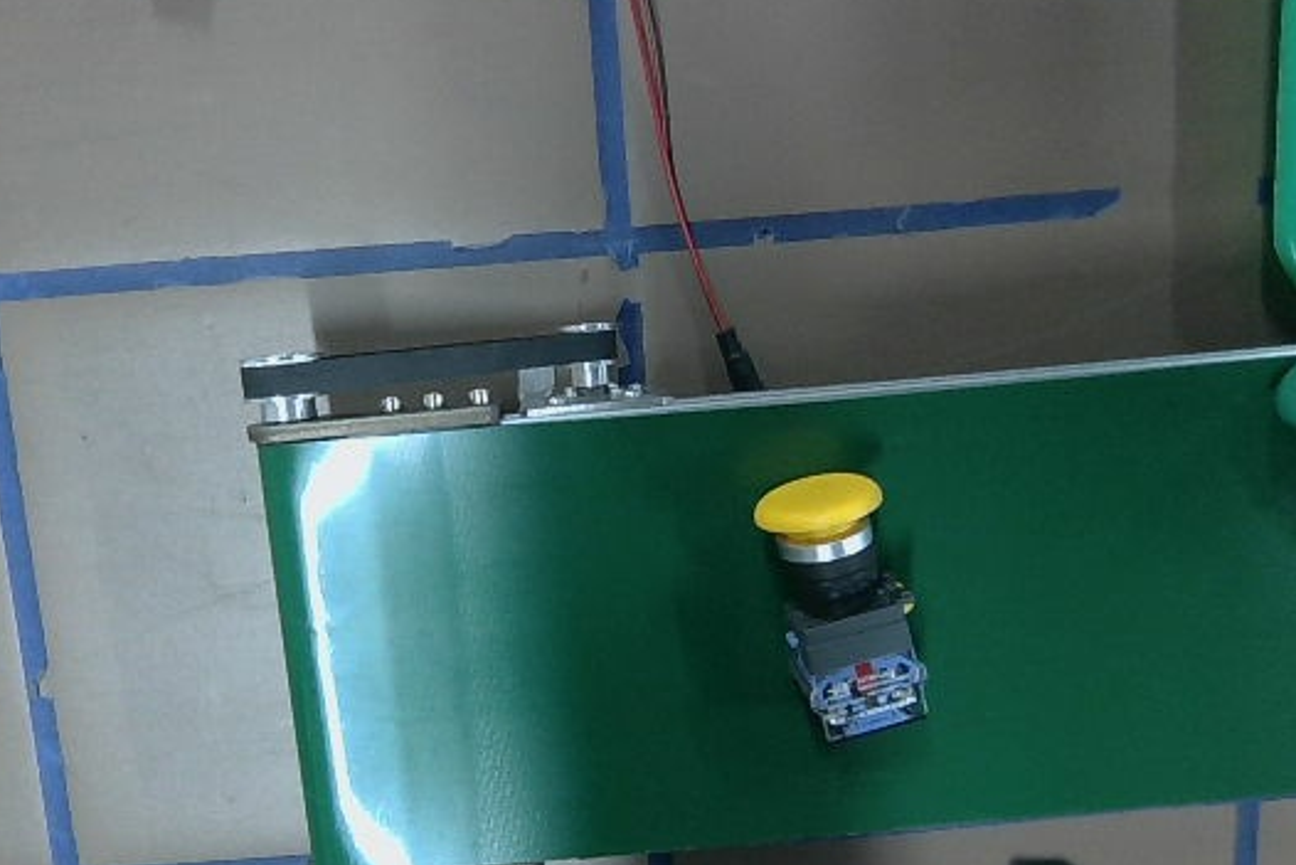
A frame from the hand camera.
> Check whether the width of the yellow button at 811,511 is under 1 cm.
No
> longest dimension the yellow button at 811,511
3.6 cm
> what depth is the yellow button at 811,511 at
35.0 cm
